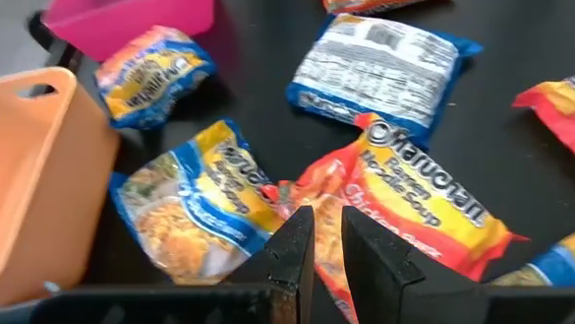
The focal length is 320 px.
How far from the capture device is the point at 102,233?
29.5 cm

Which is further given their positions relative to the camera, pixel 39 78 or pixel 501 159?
pixel 39 78

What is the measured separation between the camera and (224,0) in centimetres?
41.8

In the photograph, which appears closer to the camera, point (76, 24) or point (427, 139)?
point (427, 139)

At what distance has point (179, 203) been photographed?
249 millimetres

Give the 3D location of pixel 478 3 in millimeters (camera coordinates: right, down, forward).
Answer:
(192, -159, 311)

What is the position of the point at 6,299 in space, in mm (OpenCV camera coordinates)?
(-188, 92, 218)

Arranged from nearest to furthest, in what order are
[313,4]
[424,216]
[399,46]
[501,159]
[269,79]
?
[424,216], [501,159], [399,46], [269,79], [313,4]

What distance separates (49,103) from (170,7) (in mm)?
160

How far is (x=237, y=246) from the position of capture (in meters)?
0.22

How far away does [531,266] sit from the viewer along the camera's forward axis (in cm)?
17.5

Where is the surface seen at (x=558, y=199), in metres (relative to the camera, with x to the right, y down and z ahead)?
(0.189, 0.026, 0.213)

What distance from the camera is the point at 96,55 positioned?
1.315 feet

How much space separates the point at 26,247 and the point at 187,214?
0.351 feet

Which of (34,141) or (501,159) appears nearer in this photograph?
(501,159)

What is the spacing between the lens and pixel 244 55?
35.9cm

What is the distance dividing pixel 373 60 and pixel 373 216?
14.4cm

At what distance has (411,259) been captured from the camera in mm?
67

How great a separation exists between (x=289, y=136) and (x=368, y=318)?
0.744 feet

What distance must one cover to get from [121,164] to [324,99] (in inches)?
8.52

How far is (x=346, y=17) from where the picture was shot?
0.31m

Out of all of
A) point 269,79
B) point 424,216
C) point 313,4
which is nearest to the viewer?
point 424,216

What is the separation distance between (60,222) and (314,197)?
19.9 cm
